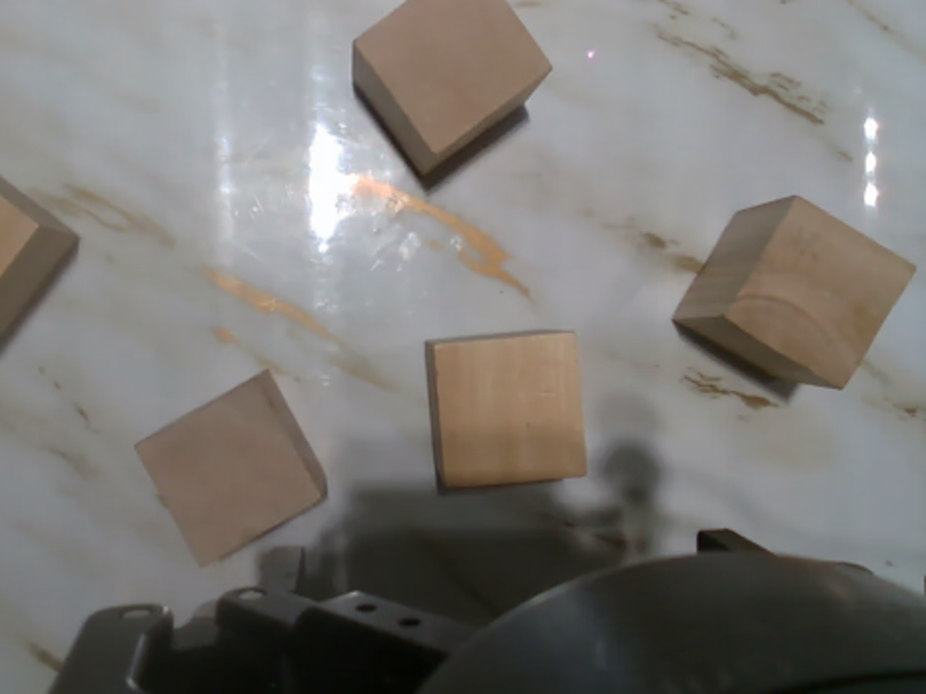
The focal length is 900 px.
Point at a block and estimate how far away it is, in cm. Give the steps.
Location: (797, 286)
Opposite edges: (714, 245), (871, 340)
Apparent span = √((871 − 714)² + (340 − 245)²) = 184 px
Physical span ≈ 7.9 cm
Depth = focal length × physical span ÷ apparent span = 900 × 7.9 ÷ 184 = 38.6 cm
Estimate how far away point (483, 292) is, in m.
0.43
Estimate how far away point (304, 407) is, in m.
0.43
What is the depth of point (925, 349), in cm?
42.5
